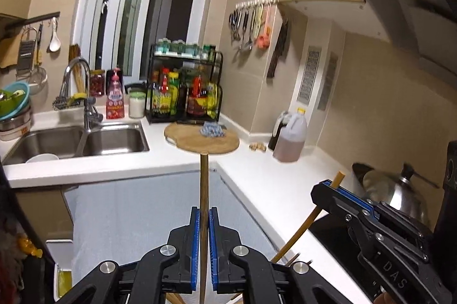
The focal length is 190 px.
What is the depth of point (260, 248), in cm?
46.3
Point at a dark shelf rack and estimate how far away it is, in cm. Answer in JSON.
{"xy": [214, 65], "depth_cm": 102.7}
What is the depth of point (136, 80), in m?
1.07
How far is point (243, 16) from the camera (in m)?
0.77
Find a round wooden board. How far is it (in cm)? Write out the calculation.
Pixel: (187, 137)
Opposite edges: (164, 134), (238, 145)
Size in pixels = √((238 − 164)² + (145 − 134)²) = 75 px
Real size ≈ 33.7 cm
Distance from the camera = focal length × real size / size in pixels = 190 × 33.7 / 75 = 85.4 cm
